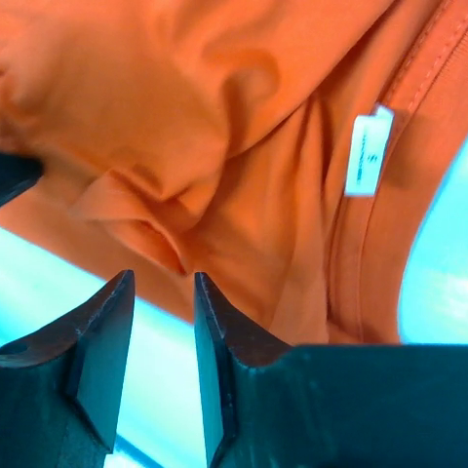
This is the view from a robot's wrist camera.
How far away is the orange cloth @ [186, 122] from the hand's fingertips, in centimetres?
About 6.9 centimetres from the orange cloth @ [186, 122].

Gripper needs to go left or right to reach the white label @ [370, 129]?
That's right.

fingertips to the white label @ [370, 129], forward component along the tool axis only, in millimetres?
22 millimetres along the approach axis.

